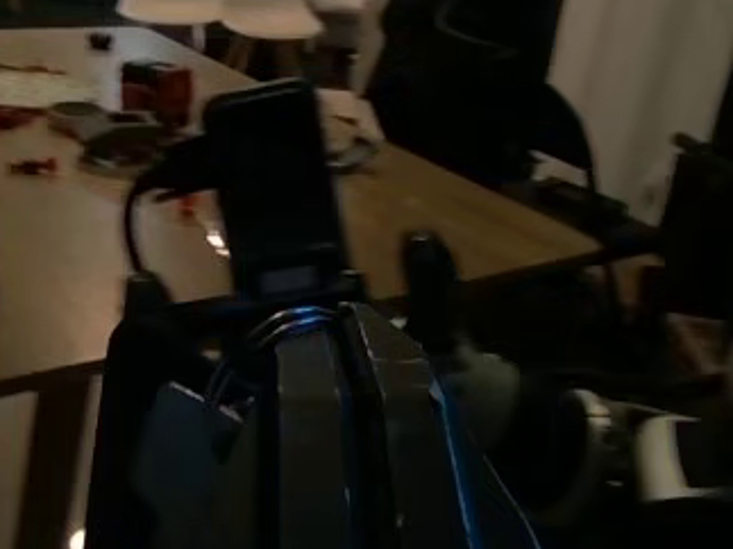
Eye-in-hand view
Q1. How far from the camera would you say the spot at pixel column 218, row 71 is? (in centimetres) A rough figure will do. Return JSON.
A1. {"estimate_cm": 132}

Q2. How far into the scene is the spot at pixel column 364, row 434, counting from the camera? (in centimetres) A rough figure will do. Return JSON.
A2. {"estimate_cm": 9}

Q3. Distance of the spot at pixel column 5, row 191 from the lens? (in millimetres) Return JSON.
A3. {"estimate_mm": 846}

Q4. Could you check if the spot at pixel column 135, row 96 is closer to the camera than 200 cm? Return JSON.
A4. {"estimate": true}

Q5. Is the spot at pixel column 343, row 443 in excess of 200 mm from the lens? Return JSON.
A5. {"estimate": false}

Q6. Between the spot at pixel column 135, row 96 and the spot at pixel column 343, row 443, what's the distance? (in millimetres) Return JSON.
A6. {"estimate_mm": 1012}

